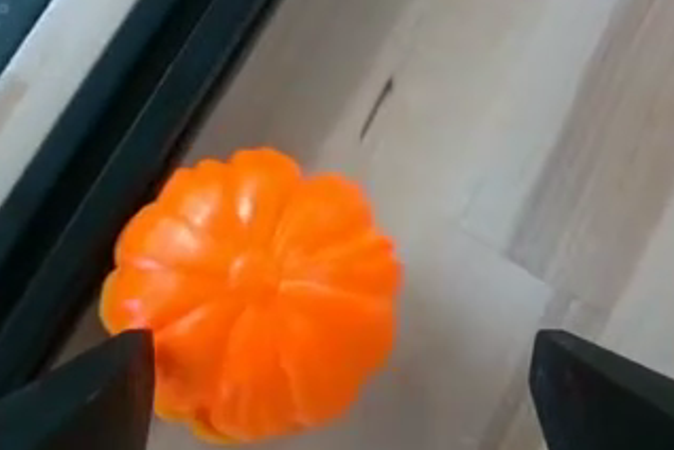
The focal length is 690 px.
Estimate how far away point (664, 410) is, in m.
0.077
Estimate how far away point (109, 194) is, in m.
0.130
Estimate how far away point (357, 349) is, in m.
0.115
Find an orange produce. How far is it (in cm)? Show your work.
Location: (259, 274)
Opposite edges: (182, 167), (325, 420)
Apparent size = sqrt((325 - 182)^2 + (420 - 167)^2) = 291 px
Physical size ≈ 5.0 cm
Distance = focal length * physical size / apparent size = 690 * 5.0 / 291 = 11.9 cm
